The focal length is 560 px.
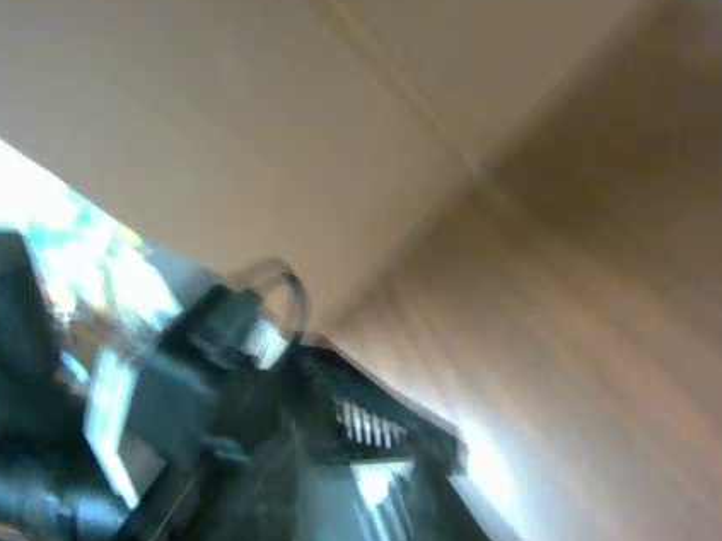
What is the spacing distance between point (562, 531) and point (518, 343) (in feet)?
0.676

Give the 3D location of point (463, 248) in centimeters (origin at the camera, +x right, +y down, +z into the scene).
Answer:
(14.7, -3.2, 79.6)

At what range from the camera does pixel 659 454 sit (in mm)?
464

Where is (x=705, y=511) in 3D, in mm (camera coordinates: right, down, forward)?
(261, 182, 421)

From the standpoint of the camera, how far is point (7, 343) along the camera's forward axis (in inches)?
7.51

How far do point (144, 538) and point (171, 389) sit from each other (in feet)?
0.174

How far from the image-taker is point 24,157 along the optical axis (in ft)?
2.238

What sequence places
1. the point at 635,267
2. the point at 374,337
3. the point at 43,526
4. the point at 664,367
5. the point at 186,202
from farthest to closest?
1. the point at 374,337
2. the point at 186,202
3. the point at 635,267
4. the point at 664,367
5. the point at 43,526

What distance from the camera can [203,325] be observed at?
0.164 metres

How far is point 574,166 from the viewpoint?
2.403 feet

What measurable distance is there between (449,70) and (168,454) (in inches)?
28.00

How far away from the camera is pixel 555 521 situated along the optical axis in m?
0.493

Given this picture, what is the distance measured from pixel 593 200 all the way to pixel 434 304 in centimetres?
24.4

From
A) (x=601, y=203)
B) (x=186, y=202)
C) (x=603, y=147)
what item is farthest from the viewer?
(x=186, y=202)

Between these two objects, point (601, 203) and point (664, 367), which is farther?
point (601, 203)

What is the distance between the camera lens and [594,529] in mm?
467

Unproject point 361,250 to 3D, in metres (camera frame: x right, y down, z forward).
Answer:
(0.000, -0.033, 0.873)

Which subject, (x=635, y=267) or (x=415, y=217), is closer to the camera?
(x=635, y=267)

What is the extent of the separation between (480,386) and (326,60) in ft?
1.500

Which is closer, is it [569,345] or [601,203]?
[569,345]

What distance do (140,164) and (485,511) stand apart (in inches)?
22.99

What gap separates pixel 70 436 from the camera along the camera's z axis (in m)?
0.210

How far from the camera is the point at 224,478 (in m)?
0.197
